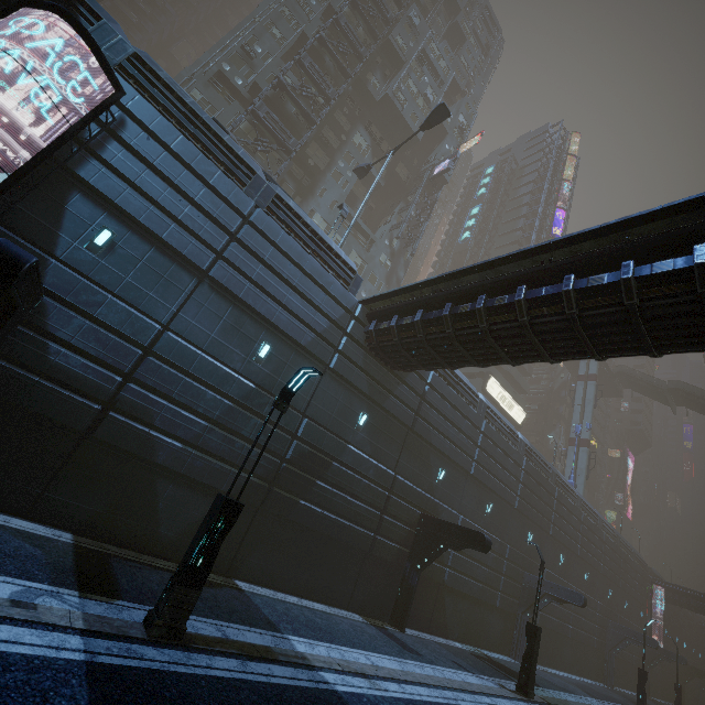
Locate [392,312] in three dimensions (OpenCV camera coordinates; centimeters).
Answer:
(175, -175, 1538)

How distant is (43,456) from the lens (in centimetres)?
923

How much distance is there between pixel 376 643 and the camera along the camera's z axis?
39.4 ft

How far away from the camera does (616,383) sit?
2235 inches

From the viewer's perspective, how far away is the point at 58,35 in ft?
33.0

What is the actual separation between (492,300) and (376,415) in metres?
7.86

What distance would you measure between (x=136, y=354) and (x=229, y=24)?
8680 centimetres

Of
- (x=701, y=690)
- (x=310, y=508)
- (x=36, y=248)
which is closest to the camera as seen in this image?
(x=36, y=248)

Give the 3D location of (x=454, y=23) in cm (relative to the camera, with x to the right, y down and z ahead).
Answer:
(1477, -4766, 5109)

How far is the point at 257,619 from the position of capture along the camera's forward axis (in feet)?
30.6

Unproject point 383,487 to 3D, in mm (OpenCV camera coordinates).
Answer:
(1475, 6340, 16562)

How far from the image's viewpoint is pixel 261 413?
1295cm

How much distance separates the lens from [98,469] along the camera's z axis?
32.6 feet

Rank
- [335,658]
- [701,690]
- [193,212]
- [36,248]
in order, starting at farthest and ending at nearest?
[701,690] > [193,212] > [36,248] > [335,658]

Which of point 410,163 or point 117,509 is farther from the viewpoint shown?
point 410,163

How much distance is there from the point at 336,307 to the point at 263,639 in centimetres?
1148

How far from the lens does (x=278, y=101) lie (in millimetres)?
29875

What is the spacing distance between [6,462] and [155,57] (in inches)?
2824

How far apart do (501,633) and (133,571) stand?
76.0 feet

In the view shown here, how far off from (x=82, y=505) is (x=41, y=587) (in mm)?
3902

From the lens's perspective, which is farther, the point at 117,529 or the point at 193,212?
the point at 193,212

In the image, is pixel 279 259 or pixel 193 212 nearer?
pixel 193 212

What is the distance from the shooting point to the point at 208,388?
12.0 meters
